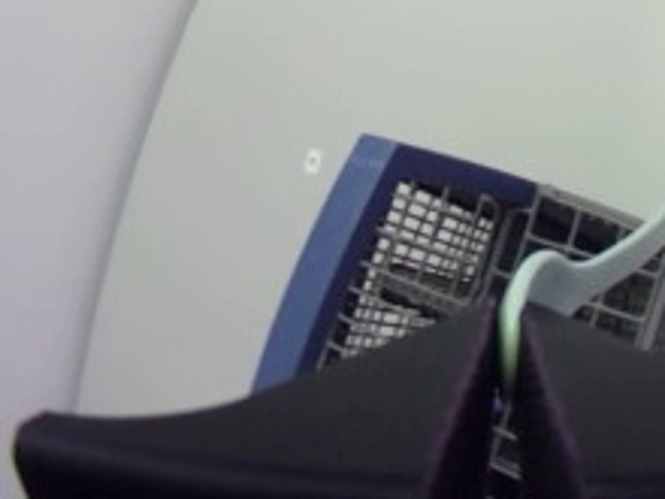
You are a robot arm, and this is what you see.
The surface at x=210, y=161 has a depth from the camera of 622 millimetres.
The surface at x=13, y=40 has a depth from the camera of 598 millimetres.
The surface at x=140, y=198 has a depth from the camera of 695 millimetres.
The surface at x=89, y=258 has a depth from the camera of 723 millimetres.
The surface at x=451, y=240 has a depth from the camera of 289 millimetres.
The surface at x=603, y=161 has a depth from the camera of 369 millimetres.
